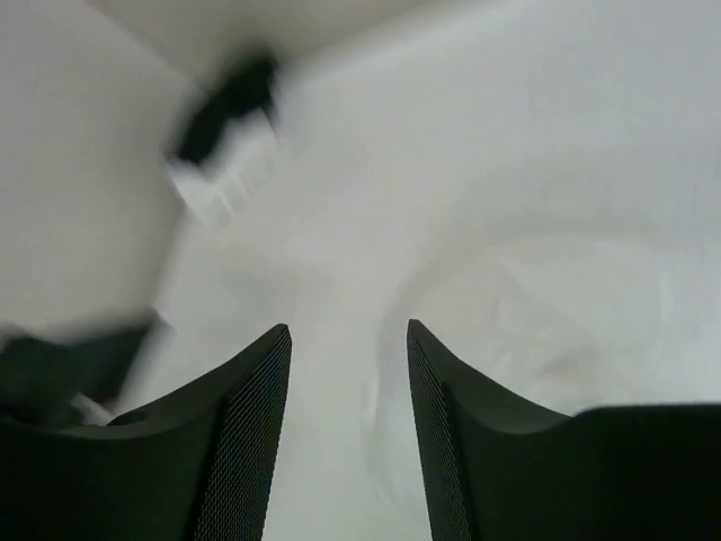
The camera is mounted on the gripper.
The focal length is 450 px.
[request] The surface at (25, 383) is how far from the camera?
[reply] ~26.2 cm
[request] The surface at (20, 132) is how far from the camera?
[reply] ~62.9 cm
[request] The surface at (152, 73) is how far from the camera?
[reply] ~77.9 cm
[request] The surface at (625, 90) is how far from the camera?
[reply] ~36.4 cm
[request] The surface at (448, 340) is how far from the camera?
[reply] ~38.5 cm
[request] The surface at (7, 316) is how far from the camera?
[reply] ~61.3 cm
